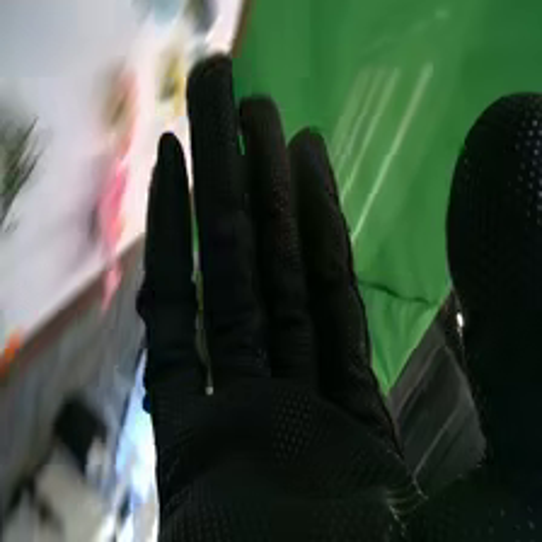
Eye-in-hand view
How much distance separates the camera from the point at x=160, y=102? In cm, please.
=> 30.0 centimetres
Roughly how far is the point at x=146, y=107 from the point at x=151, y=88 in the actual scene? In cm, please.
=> 1.2 centimetres
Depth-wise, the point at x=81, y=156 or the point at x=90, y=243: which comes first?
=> the point at x=81, y=156
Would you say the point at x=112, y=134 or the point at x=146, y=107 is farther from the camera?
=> the point at x=146, y=107
